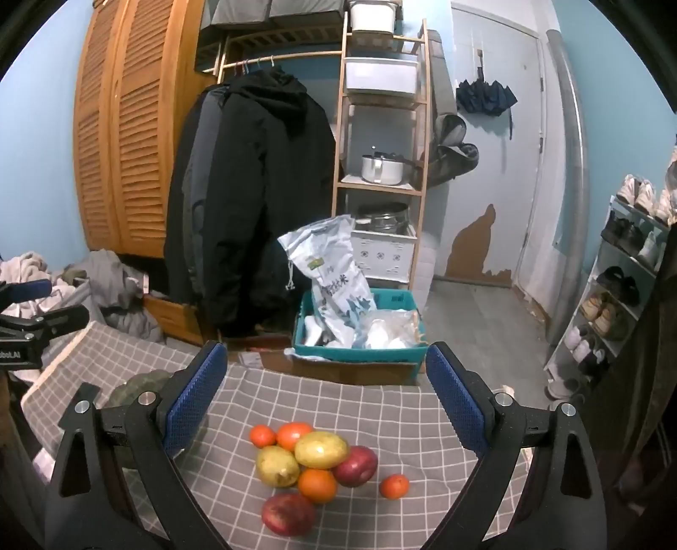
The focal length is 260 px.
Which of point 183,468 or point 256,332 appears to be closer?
point 183,468

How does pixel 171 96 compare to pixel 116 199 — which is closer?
pixel 171 96

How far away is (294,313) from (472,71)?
65.58 inches

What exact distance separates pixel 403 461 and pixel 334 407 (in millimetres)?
169

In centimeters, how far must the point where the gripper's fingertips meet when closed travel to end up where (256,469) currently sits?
33.0

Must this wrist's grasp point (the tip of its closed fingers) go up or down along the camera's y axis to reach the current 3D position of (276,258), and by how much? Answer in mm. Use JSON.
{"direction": "up", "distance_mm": 80}

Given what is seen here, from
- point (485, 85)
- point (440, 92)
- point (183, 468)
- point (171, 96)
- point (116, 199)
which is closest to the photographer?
point (183, 468)

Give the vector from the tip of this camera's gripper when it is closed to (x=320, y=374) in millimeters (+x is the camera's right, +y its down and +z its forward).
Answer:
(-20, 235, 539)

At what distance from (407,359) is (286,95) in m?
0.828

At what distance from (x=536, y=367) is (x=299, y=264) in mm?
1249

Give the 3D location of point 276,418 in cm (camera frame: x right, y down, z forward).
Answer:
(-9.5, 26.8, 42.6)

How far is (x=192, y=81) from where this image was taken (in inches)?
24.27

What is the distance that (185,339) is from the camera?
3.339 ft

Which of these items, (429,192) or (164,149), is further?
(429,192)

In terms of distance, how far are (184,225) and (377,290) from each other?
25.12 inches

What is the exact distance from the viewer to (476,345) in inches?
43.95

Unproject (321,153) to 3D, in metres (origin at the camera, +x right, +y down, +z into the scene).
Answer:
(-0.022, -0.431, 0.865)

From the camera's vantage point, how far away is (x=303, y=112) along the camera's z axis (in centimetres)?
75.0

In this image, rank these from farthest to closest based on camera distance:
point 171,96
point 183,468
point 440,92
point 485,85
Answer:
point 485,85 > point 440,92 > point 171,96 > point 183,468

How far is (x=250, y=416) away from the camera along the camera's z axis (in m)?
0.414

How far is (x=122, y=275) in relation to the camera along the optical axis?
0.816 m

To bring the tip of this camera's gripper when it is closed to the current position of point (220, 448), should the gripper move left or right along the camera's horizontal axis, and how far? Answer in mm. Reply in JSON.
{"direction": "left", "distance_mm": 181}

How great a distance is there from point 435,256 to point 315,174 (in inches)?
27.36

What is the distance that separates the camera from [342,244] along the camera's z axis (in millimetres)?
742

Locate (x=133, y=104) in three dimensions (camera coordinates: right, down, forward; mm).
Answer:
(-697, -610, 589)

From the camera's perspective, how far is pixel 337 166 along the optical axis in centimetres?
78.8

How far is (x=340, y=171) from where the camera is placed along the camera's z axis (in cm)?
89.6
